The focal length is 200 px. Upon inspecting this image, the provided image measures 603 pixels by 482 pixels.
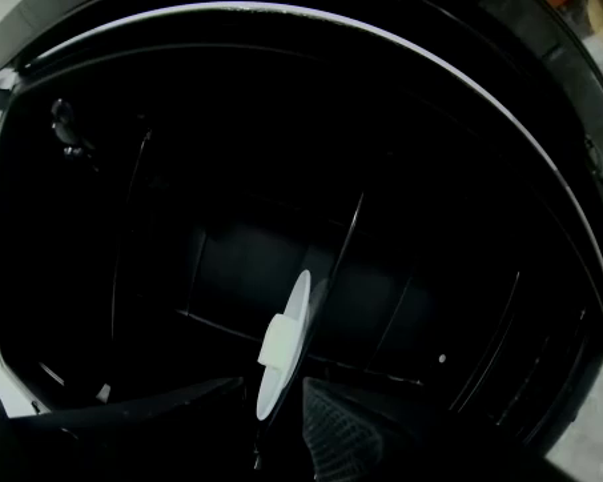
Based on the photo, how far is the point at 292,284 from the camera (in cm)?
40.9

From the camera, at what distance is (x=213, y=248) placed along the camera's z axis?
397 millimetres

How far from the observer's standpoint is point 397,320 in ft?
1.406

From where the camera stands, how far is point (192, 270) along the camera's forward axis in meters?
0.393

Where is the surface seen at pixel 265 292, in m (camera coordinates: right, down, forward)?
(-0.074, 0.107, 0.405)

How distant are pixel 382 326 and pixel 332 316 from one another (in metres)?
0.126

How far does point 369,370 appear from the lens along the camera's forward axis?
42.6cm

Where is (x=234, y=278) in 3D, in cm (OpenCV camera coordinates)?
(-14.0, 7.8, 40.0)

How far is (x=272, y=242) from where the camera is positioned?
405 mm

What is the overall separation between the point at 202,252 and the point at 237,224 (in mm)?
98

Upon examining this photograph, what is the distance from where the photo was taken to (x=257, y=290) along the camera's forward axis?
0.403 m

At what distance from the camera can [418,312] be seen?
433mm

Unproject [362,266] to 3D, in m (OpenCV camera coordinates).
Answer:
(0.130, 0.052, 0.421)

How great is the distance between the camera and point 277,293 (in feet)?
1.333
